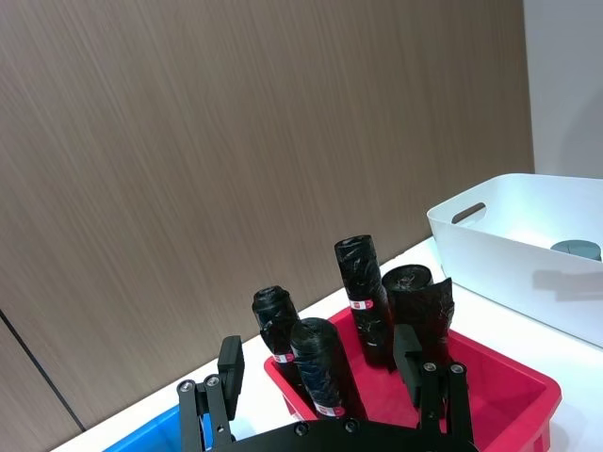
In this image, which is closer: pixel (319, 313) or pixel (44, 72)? Pixel (44, 72)
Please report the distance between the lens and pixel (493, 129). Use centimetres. 77.1 centimeters
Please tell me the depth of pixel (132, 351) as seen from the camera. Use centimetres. 52.6 centimeters
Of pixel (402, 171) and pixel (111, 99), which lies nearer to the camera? Pixel (111, 99)
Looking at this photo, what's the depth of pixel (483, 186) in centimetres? 61.5 centimeters
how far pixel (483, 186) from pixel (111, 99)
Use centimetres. 57.1 centimeters
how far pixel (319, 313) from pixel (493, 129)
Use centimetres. 52.7 centimeters
